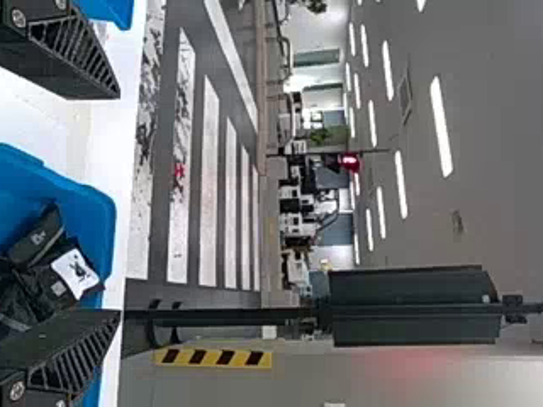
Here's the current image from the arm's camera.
### What's the range from the camera to the spot at 465,253?
a. 7.7 ft
b. 24.1 ft
c. 13.6 ft
d. 4.3 ft
c

### How far is it from the spot at 224,345 over to the spot at 263,358?
a. 1.9 ft
b. 1.2 ft
b

### What's the range from the camera to the spot at 482,89?
a. 4.8 ft
b. 11.6 ft
c. 18.0 ft
d. 7.5 ft
b

### Can you tell how far the spot at 224,345 is from the camera?
a. 8.5 ft
b. 4.7 ft
a

